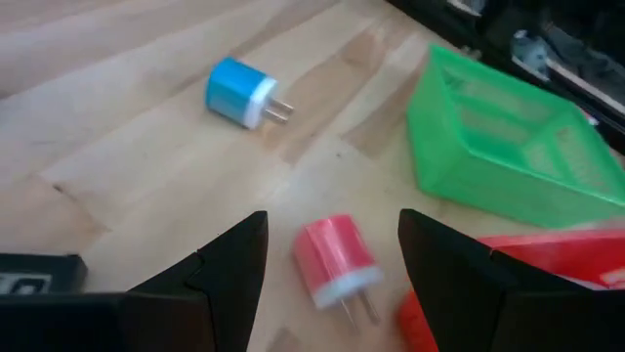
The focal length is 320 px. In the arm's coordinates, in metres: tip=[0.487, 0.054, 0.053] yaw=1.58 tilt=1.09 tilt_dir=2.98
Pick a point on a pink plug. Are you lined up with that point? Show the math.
Pink plug: at (339, 268)
Going straight down, the gripper lands at: (300, 284)
Error right in the image ≈ 0.012 m
Error up in the image ≈ 0.002 m
Image right, in the arm's axes = (cos(yaw), sin(yaw)) = (cos(1.58), sin(1.58)) = (-0.009, 1.000)
Image up, in the arm's axes = (-sin(yaw), cos(yaw)) = (-1.000, -0.009)
Move = error right · image right + error up · image up = 0.012 · (-0.009, 1.000) + 0.002 · (-1.000, -0.009) = (-0.002, 0.012) m
Target = tip + move = (0.487, 0.054) + (-0.002, 0.012) = (0.485, 0.066) m
Length of the move = √((-0.002)² + 0.012²) = 0.012 m
Lined up (within 0.02 m)? 0.012 < 0.02, so yes
